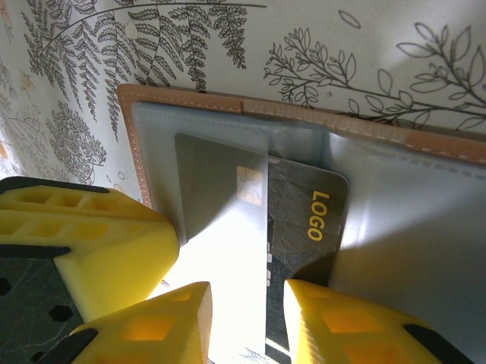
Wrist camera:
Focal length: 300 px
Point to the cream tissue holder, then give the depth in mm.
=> not found
Can the camera see the card holder right now? (yes/no)
=> yes
